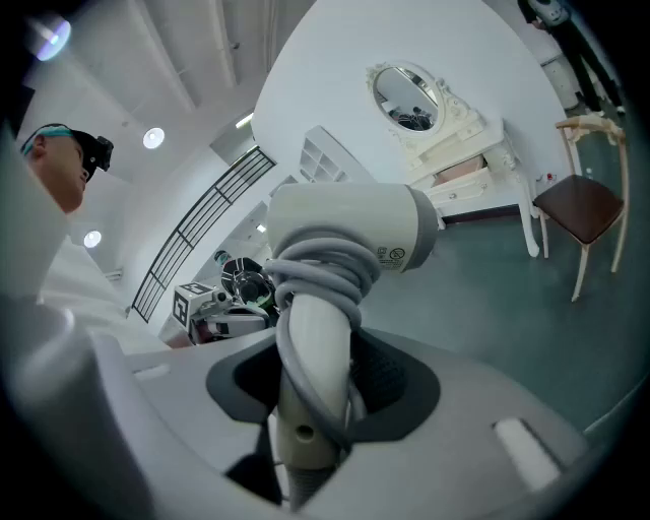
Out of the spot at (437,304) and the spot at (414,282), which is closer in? the spot at (437,304)
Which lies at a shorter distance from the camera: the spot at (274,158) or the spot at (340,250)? the spot at (340,250)
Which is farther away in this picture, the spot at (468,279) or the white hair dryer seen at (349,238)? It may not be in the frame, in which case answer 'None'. the spot at (468,279)
